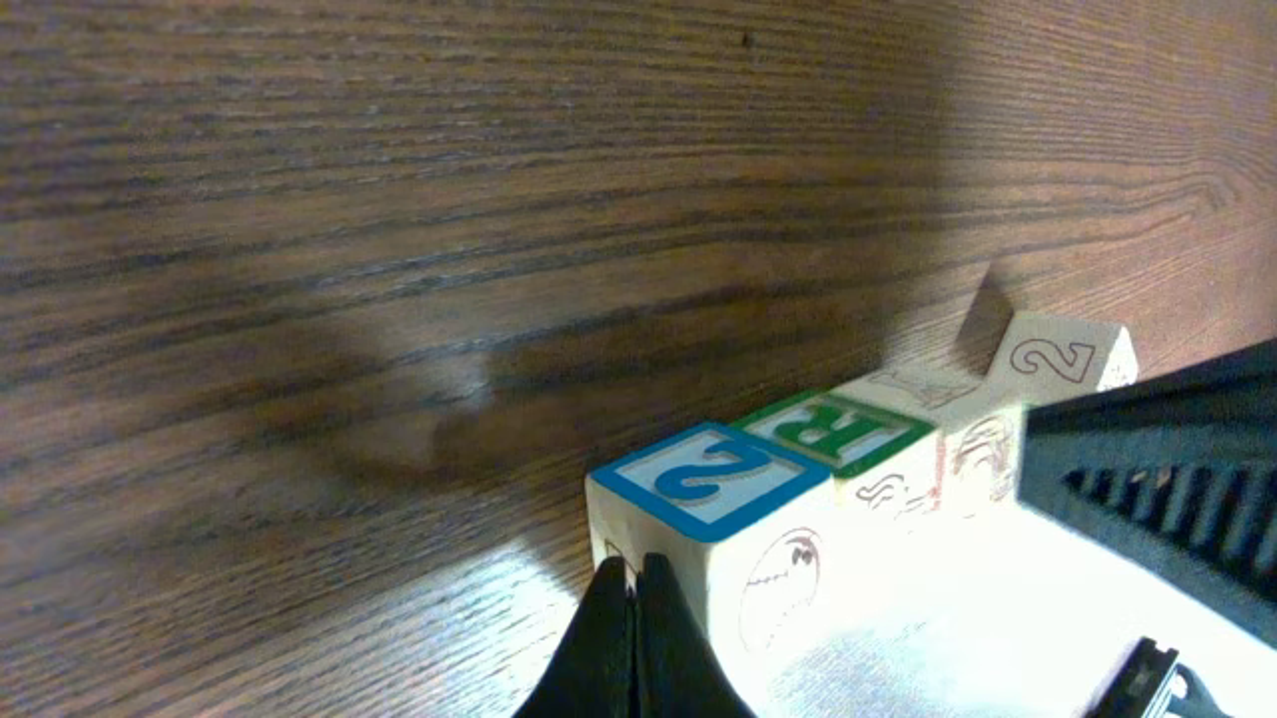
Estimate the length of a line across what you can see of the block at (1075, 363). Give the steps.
Actual size ≈ 4.5 cm
Opposite edges: (995, 353), (1136, 372)
Size in pixels = √((1136 - 995)² + (372 - 353)²) = 142 px
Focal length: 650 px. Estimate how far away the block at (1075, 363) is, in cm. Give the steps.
Depth = focal length × actual size / size in pixels = 650 × 4.5 / 142 = 20.6 cm
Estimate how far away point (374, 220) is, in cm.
8.0
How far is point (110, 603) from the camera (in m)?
0.07
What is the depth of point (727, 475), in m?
0.10
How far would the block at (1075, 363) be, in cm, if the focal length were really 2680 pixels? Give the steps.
Depth = focal length × actual size / size in pixels = 2680 × 4.5 / 142 = 84.9 cm
